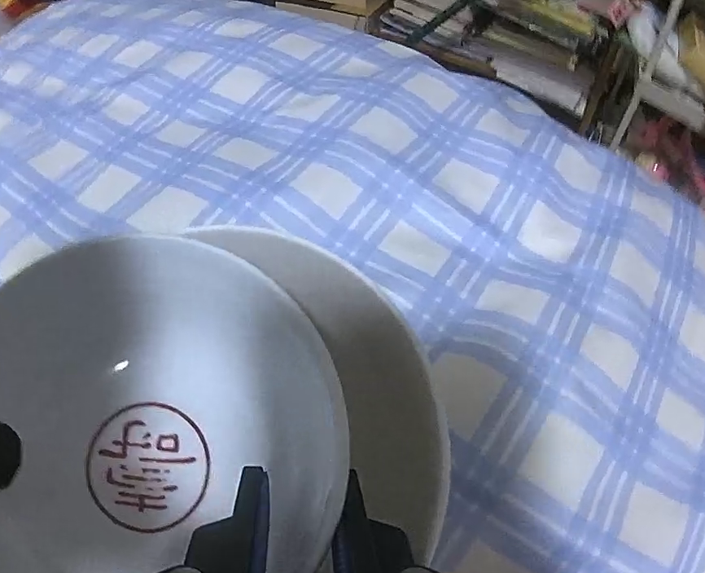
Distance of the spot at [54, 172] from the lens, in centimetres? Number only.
24.3
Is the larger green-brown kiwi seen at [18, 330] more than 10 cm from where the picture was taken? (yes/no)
no larger green-brown kiwi visible
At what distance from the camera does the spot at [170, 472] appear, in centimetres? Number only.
13.8
